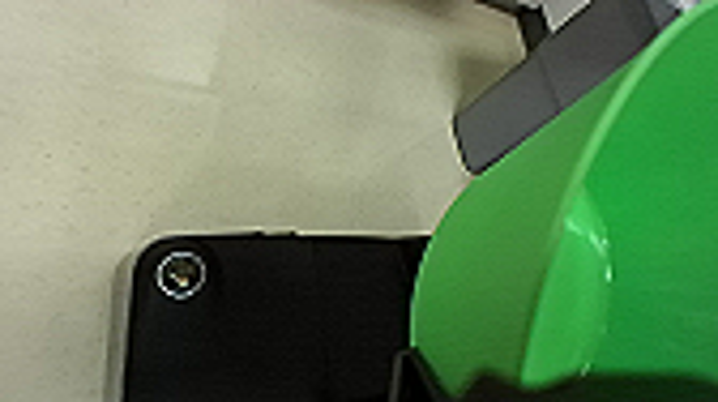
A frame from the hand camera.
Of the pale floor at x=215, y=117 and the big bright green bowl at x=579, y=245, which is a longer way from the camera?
The pale floor

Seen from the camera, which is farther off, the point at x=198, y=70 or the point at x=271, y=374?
The point at x=198, y=70

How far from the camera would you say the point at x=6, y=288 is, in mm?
614mm

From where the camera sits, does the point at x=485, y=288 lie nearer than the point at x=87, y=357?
Yes

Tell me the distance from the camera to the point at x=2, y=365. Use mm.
582mm

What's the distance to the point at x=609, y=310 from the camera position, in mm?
185mm

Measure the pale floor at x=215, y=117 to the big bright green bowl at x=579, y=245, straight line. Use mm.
848mm

